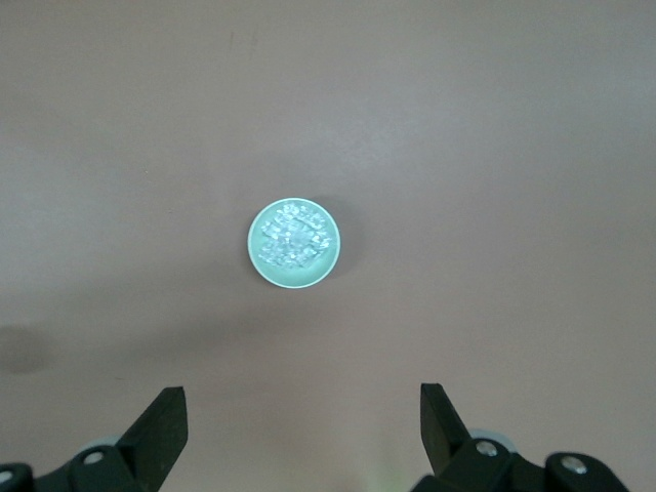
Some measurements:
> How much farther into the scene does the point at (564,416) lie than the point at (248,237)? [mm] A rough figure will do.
Roughly 112 millimetres.
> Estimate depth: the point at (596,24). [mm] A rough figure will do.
Roughly 612 millimetres.
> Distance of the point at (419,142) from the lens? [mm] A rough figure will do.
Roughly 622 millimetres.
